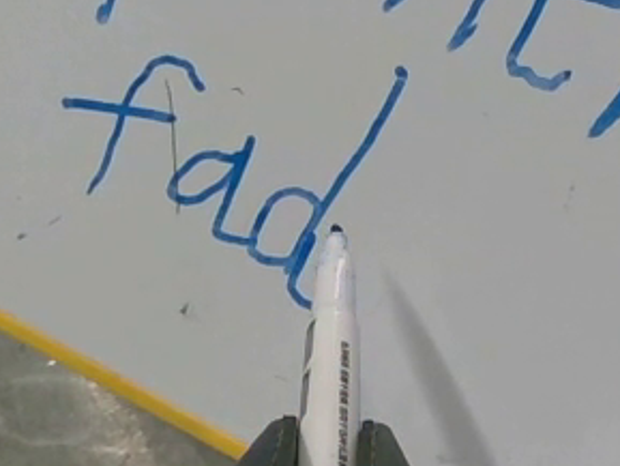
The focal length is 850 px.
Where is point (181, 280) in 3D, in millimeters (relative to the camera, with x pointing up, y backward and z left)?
(-13, -230, 34)

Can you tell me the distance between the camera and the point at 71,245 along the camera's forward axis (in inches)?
9.46

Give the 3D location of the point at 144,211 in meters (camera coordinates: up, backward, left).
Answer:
(0.005, -0.232, 0.044)

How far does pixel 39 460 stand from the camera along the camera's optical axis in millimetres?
368

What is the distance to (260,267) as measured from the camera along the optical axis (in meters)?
0.222

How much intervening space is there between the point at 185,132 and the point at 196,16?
2.9 cm

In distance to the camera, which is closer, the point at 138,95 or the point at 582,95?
the point at 582,95

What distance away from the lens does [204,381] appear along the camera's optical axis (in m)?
0.231

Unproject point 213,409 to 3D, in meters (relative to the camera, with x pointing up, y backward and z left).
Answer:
(-0.049, -0.230, 0.027)

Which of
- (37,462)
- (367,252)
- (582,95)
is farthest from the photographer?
(37,462)

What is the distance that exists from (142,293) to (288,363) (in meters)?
0.046

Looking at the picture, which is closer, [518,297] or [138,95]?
[518,297]

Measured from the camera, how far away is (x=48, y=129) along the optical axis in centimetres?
23.9

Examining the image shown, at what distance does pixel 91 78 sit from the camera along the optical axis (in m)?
0.232

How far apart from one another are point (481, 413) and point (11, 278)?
0.456 ft

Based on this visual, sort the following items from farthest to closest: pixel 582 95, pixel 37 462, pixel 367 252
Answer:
1. pixel 37 462
2. pixel 367 252
3. pixel 582 95

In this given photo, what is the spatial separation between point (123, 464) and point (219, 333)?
0.165 metres

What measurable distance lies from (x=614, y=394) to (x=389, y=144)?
80 mm

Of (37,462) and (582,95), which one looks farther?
(37,462)

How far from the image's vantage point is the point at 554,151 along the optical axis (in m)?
0.193

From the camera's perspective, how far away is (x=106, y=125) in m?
0.232

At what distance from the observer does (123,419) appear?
370mm
